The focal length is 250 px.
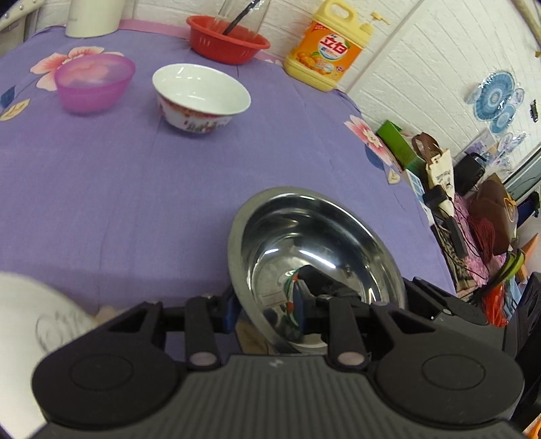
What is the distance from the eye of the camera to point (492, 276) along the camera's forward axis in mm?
815

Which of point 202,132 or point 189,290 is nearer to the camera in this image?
point 189,290

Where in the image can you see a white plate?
(23,304)

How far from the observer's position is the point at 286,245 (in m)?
0.192

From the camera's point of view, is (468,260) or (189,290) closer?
(189,290)

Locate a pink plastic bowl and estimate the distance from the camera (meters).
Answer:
[93,83], 0.222 meters

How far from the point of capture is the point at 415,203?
437mm

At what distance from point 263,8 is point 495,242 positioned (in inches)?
52.41

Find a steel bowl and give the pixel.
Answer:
(314, 250)

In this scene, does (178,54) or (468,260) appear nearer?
(178,54)

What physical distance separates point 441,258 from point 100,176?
50.7cm

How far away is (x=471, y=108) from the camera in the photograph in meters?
0.793

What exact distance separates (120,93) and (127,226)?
0.158 meters

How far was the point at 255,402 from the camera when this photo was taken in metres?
0.045

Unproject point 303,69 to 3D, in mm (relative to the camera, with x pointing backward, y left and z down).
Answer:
(-513, -56, -365)

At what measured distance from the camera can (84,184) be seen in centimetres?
16.4

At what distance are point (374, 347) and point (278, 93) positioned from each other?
453 millimetres

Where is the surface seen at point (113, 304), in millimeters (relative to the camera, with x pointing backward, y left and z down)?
(-134, 109, 53)

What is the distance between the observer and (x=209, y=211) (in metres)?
0.215

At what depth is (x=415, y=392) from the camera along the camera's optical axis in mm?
43
